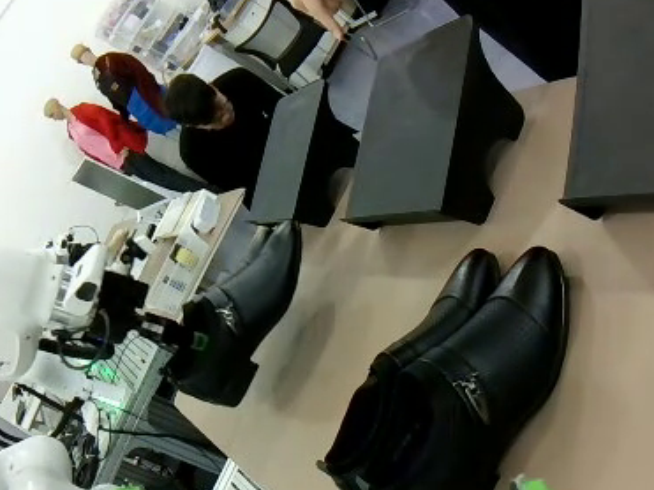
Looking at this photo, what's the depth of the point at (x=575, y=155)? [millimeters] 519 millimeters
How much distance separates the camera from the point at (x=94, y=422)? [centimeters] 215.6 centimeters
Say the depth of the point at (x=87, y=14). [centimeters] 473.7 centimeters
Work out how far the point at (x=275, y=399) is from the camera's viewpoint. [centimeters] 88.4 centimeters
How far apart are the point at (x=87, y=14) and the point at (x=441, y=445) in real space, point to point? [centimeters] 515.1 centimeters
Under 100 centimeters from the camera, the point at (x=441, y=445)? Yes
